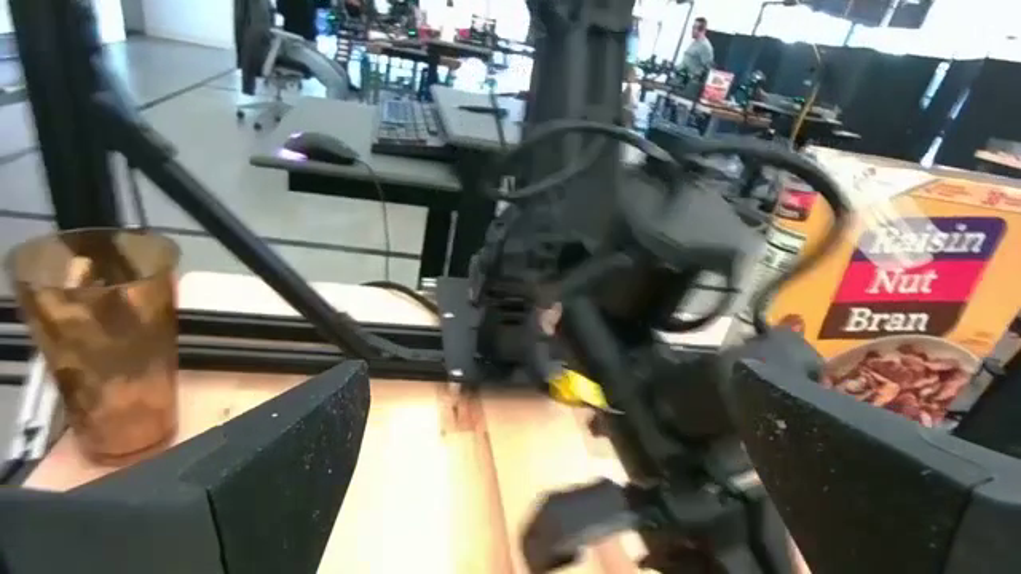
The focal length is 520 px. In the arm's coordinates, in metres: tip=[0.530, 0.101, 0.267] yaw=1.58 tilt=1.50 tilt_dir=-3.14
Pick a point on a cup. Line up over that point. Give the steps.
Cup: at (90, 276)
Where the gripper would land: below the image
Gap right in the image ≈ -0.290 m
Gap up in the image ≈ 0.241 m
Image right, in the arm's axes = (cos(yaw), sin(yaw)) = (cos(1.58), sin(1.58)) = (-0.009, 1.000)
Image up, in the arm's axes = (-sin(yaw), cos(yaw)) = (-1.000, -0.009)
Move = gap right × image right + gap up × image up = -0.290 × (-0.009, 1.000) + 0.241 × (-1.000, -0.009) = (-0.238, -0.292) m
Goal = tip + move = (0.530, 0.101) + (-0.238, -0.292) = (0.292, -0.191) m
Length of the move = √((-0.238)² + (-0.292)²) = 0.377 m
Lined up before moving (within 0.02 m)? 0.377 ≥ 0.02, so no
